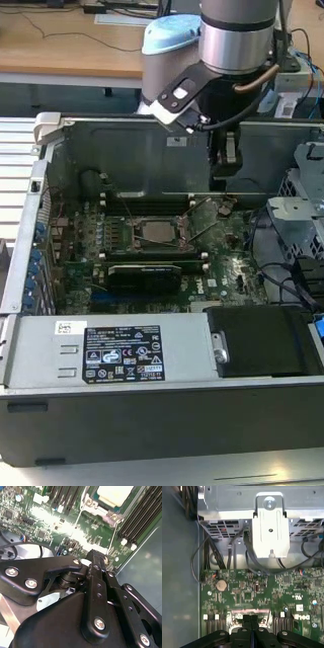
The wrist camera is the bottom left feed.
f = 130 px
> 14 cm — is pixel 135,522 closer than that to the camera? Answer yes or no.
no
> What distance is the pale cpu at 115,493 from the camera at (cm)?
Estimated at 18.8 cm.
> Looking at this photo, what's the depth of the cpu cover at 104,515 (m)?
Its depth is about 0.206 m.
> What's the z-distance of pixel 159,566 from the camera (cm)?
Roughly 17.8 cm from the viewpoint.
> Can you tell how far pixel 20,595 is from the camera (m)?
About 0.066 m from the camera.
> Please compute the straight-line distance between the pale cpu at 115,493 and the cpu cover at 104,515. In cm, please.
Somewhere around 3.4 cm.
